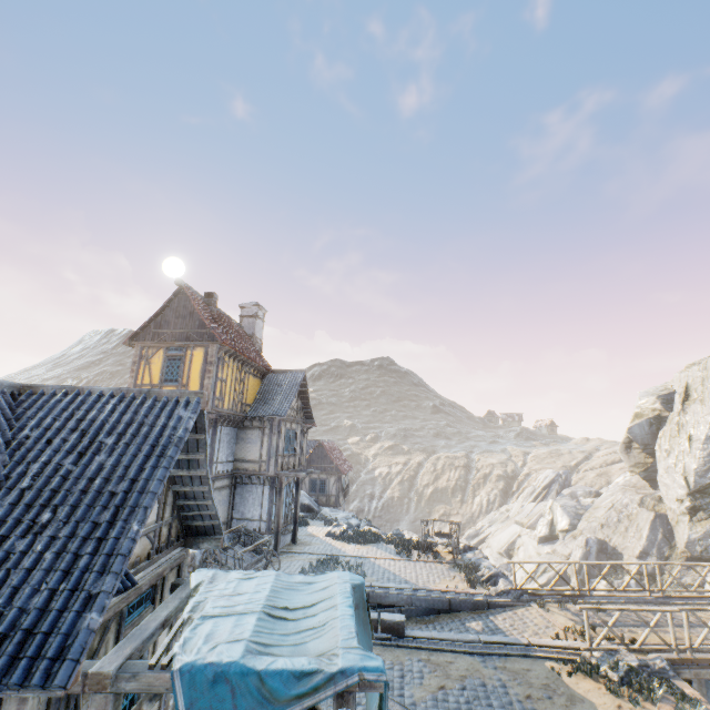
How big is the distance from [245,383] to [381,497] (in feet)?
158

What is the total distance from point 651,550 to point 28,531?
37780 mm

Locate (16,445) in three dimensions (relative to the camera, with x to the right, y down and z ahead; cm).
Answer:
(-495, 132, 518)

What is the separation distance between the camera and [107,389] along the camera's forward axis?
619 centimetres

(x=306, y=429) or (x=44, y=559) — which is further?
(x=306, y=429)

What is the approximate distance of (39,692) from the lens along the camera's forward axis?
3.21 meters

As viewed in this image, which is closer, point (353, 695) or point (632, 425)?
point (353, 695)

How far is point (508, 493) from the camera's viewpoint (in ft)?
189

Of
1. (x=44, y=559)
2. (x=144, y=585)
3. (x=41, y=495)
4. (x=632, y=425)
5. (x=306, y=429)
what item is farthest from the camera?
(x=632, y=425)

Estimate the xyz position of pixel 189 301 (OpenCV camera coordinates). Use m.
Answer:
(-7.99, -2.59, 17.11)

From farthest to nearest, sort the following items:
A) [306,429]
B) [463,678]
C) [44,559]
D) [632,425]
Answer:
1. [632,425]
2. [306,429]
3. [463,678]
4. [44,559]

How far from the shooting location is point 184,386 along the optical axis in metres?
15.9

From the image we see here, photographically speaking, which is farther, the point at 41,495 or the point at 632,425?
the point at 632,425

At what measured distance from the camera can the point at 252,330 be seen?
23688 millimetres

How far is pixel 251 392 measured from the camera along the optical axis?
65.7 feet

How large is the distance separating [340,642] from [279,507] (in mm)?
15154

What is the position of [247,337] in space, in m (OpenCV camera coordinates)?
(-6.91, -1.11, 22.92)

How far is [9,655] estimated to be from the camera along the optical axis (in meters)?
3.30

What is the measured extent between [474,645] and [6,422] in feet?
41.3

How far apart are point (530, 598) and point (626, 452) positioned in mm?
30889

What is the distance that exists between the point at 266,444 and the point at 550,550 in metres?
33.1

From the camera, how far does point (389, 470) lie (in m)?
69.6

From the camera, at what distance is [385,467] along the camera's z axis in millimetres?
71062
